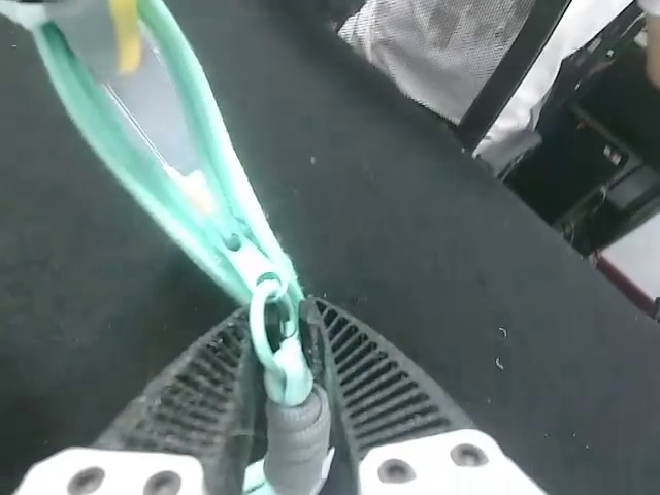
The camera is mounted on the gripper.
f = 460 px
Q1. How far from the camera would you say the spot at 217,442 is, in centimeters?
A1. about 8.2 centimeters

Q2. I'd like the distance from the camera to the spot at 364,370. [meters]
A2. about 0.103 meters

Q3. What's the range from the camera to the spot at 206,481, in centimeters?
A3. about 7.5 centimeters

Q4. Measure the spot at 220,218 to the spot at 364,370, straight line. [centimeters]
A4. about 6.8 centimeters

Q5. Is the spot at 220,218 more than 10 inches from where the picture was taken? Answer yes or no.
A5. no

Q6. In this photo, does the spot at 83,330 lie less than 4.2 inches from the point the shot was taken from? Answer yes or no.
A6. no

